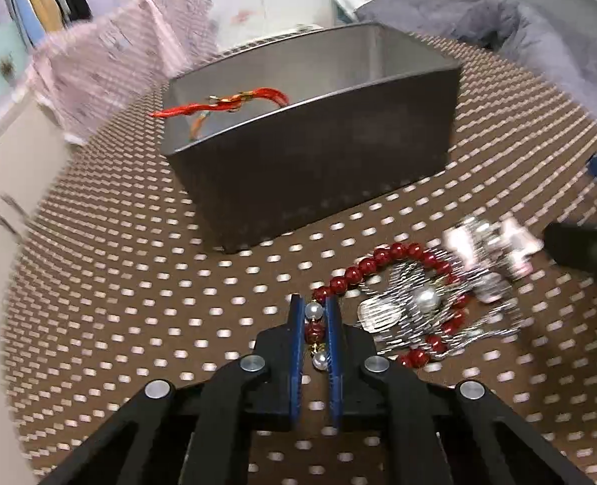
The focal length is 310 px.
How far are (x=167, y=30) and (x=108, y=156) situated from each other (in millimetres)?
707

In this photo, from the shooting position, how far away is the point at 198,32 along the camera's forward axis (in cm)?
102.6

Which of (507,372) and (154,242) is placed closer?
(507,372)

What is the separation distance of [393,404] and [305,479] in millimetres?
59

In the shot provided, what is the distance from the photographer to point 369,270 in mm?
131

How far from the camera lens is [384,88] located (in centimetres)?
11.2

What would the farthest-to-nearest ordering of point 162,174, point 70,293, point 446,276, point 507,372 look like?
1. point 162,174
2. point 70,293
3. point 446,276
4. point 507,372

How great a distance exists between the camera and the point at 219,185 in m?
0.123

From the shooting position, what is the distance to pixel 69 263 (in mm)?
174

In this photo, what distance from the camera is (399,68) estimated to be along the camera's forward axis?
0.172 metres

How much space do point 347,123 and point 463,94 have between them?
162 mm

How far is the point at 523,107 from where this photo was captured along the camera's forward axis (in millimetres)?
190

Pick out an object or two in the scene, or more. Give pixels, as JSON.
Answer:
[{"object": "red bead bracelet", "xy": [381, 256]}]

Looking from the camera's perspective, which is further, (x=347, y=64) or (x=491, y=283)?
(x=347, y=64)

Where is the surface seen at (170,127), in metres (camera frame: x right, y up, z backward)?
(-0.057, 0.050, -0.121)

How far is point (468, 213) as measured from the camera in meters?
0.142

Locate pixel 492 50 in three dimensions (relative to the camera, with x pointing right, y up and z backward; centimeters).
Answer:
(72.8, 72.5, -83.3)

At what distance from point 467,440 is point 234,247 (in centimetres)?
13.0
